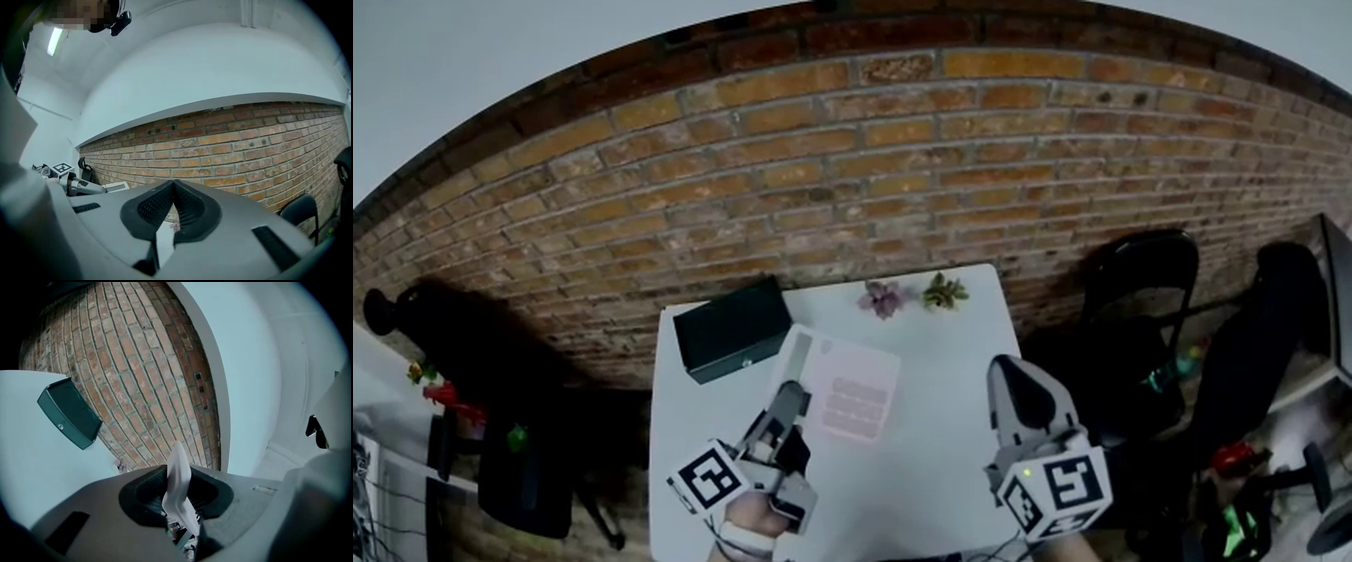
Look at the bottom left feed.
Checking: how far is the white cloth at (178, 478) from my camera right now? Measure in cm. ~8.2 centimeters
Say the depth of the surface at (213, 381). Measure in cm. ~41.9 centimeters
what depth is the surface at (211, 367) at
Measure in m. ~0.374 meters
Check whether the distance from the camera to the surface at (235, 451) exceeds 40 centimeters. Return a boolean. True
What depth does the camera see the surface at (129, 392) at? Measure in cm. ~34.7 centimeters
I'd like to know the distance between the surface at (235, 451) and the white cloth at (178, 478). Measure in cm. ~70.6 centimeters
